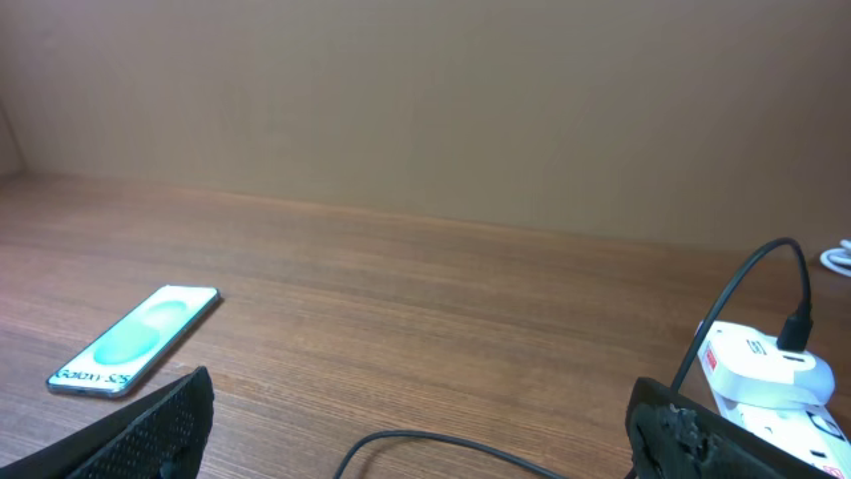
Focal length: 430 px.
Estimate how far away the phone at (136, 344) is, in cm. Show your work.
Physical size ≈ 14.2 cm
Opposite edges: (78, 393), (206, 288)
Apparent size = √((206 - 78)² + (393 - 288)²) = 166 px
Depth = focal length × physical size / apparent size = 430 × 14.2 / 166 = 36.8 cm
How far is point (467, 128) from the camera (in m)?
0.581
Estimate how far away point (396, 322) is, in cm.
41.6
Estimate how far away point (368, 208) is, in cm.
67.6
